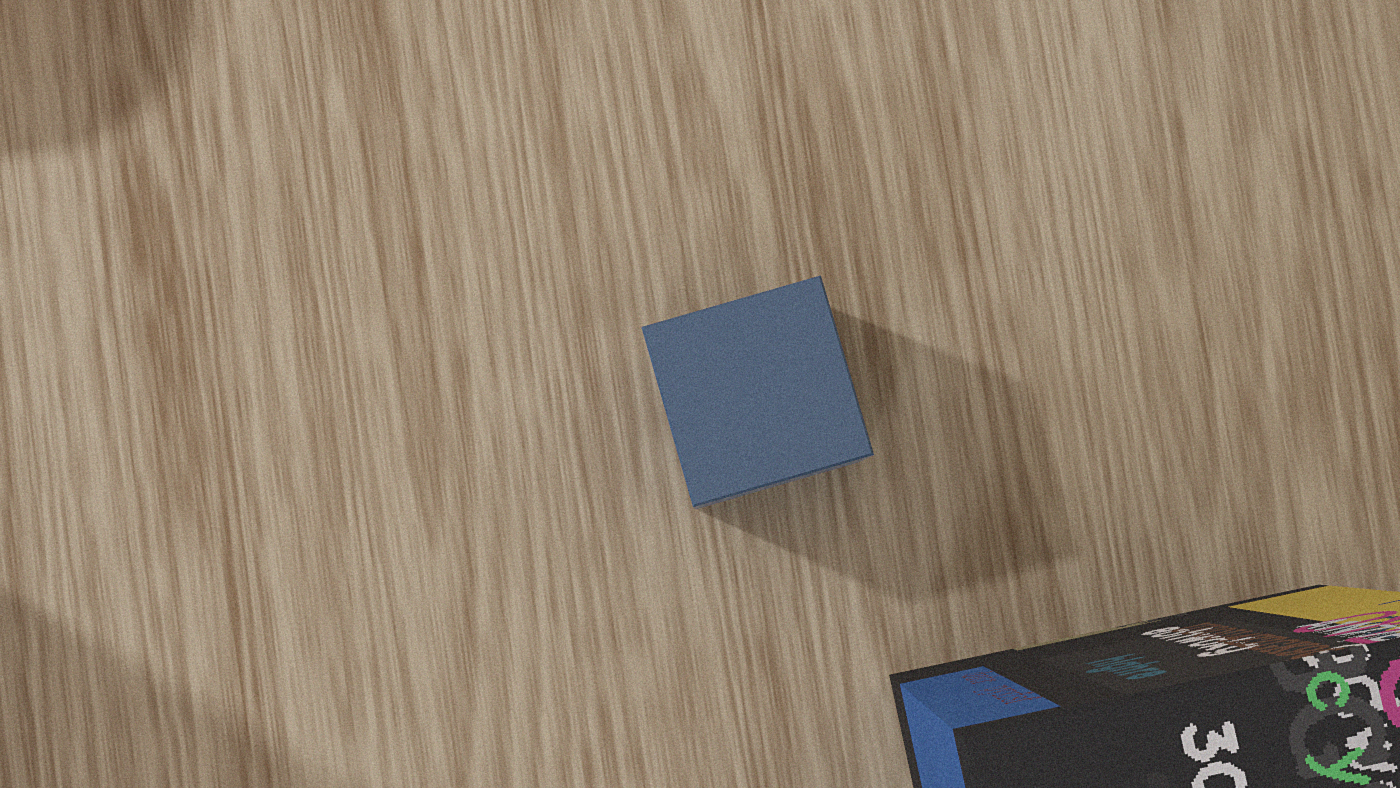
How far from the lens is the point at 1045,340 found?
0.267 metres

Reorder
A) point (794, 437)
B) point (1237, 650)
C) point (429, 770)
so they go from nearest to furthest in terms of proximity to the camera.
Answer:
point (1237, 650) < point (794, 437) < point (429, 770)

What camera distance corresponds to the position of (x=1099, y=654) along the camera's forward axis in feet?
0.759

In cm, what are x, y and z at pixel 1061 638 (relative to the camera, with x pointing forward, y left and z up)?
(26.2, -5.5, -3.7)

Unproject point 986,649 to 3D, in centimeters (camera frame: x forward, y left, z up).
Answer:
(26.3, -4.4, -3.9)

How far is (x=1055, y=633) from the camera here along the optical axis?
0.864 feet

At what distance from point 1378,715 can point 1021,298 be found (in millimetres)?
97

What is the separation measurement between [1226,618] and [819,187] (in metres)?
0.089

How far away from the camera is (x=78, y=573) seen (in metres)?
0.266

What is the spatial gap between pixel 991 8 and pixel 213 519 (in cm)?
14.5

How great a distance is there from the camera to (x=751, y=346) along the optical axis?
241mm

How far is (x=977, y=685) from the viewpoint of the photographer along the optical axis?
225 mm

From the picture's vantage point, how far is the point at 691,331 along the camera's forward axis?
0.241m

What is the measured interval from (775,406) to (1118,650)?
5.7 cm

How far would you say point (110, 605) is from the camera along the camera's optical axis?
0.871 feet

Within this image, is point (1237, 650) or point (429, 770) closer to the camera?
point (1237, 650)

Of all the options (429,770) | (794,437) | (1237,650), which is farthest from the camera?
(429,770)

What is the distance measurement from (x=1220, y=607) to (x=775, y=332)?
3.19 inches

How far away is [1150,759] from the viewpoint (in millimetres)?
188

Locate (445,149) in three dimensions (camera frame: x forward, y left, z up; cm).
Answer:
(27.0, 4.0, 3.8)

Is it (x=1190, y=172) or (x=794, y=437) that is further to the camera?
(x=1190, y=172)
